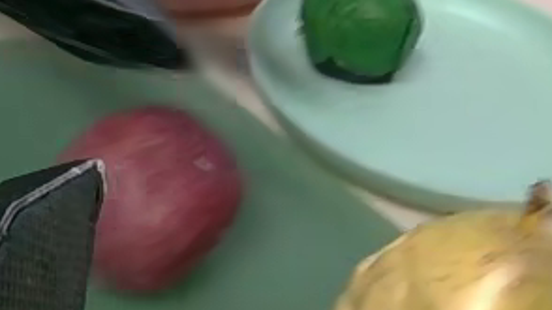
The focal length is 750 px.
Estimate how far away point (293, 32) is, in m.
0.388
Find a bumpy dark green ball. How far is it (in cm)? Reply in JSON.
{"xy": [361, 17], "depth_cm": 35.2}
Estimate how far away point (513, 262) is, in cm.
17.5
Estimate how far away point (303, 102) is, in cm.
34.8
